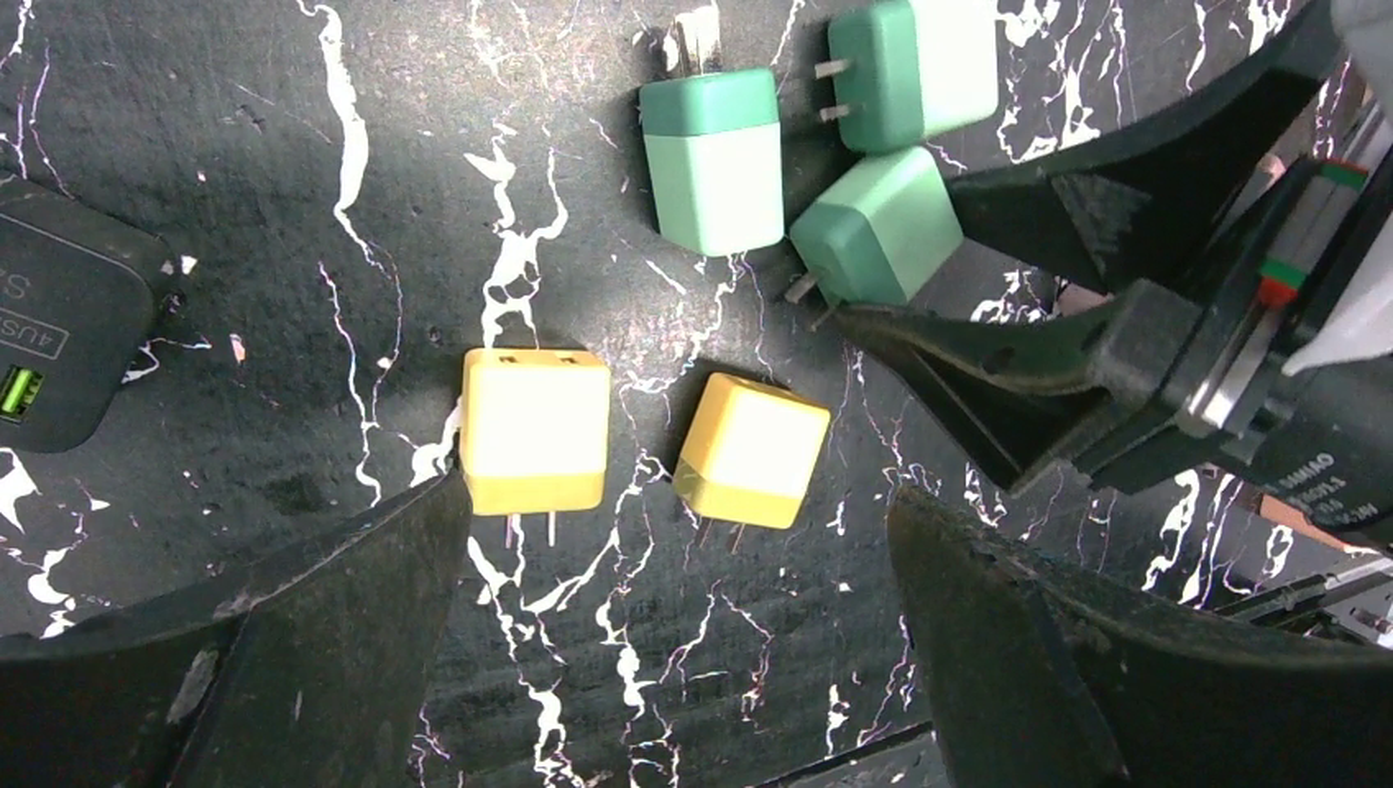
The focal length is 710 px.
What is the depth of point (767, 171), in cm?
18.8
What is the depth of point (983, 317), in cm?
28.5
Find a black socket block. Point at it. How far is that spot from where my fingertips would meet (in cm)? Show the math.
Where the fingertips would meet: at (672, 485), depth ≈ 14.9 cm
Black socket block: at (68, 311), depth ≈ 14.8 cm
Ahead = object depth - fingertip depth = 14.8 - 14.9 = -0.1 cm
Right of the fingertips ≈ -12.8 cm
Down from the fingertips ≈ -3.7 cm
Straight-line distance = √(ahead² + right² + down²) = √((-0.1)² + (-12.8)² + (-3.7)²) = 13.3 cm
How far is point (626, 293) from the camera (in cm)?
22.7
